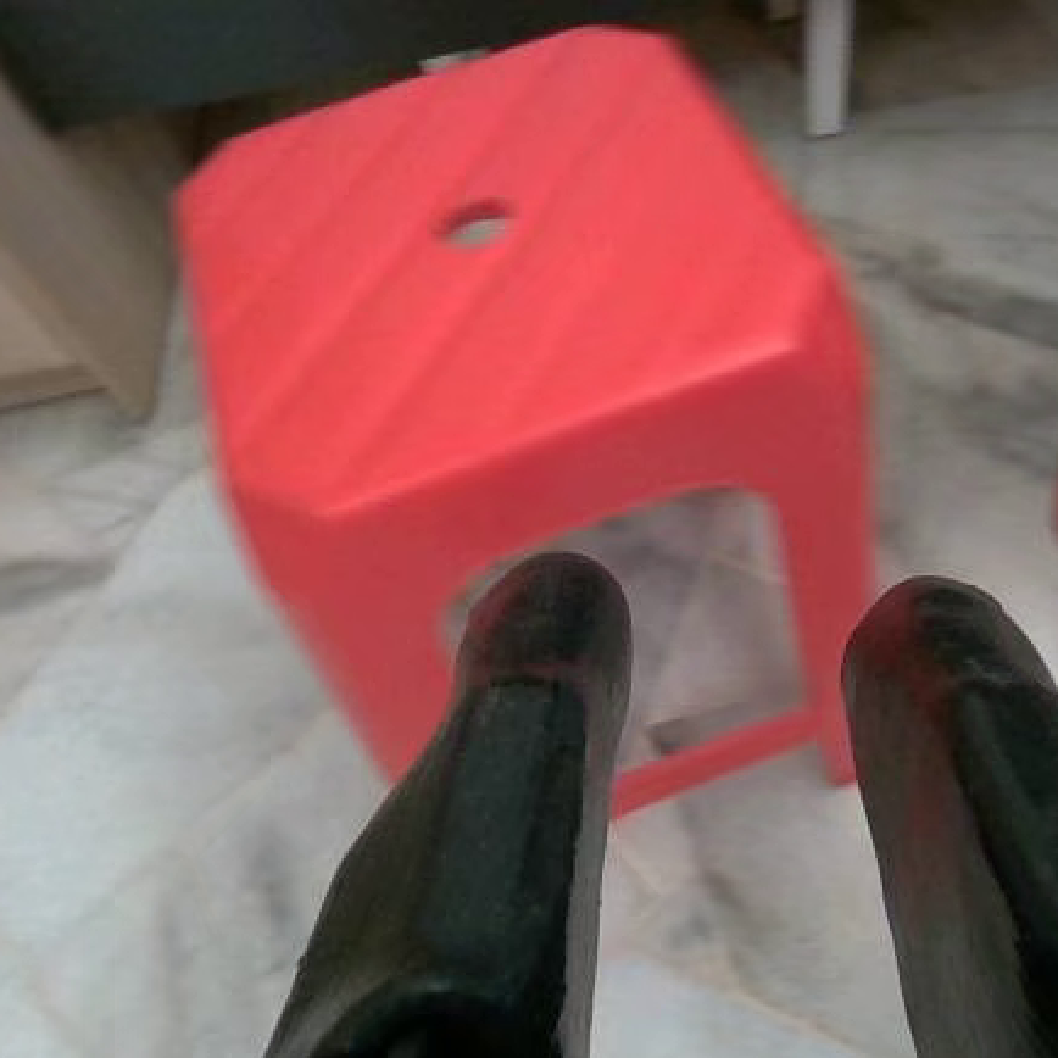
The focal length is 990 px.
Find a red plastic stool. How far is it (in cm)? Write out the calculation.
Location: (525, 366)
Edge pixels: (219, 482), (867, 383)
Span in pixels = sqrt((867 - 219)^2 + (482 - 383)^2) = 656 px
Real span: about 26.6 cm
Depth = focal length * real span / span in pixels = 990 * 26.6 / 656 = 40.1 cm
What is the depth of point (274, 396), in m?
0.400
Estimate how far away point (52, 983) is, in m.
0.734
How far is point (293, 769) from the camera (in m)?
0.797
